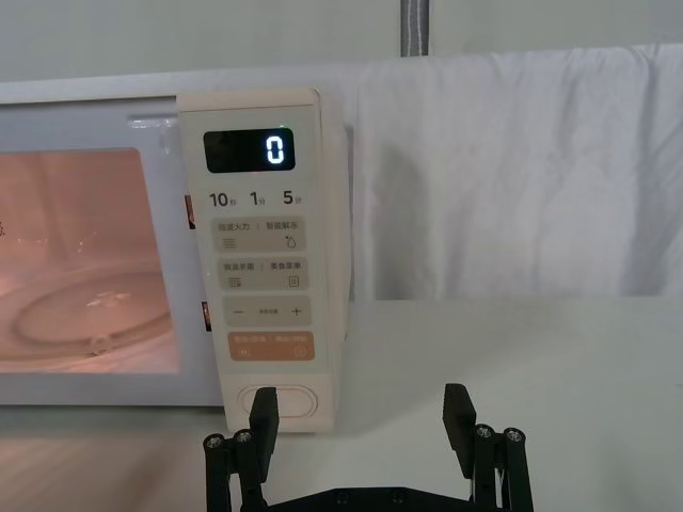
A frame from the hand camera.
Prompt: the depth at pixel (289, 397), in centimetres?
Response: 30.3

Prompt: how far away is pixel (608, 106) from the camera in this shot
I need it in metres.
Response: 0.540

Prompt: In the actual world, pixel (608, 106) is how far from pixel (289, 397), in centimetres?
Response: 54.1

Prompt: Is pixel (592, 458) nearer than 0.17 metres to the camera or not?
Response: no

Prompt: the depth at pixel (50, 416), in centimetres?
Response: 35.5

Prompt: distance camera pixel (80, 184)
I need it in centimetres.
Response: 56.2

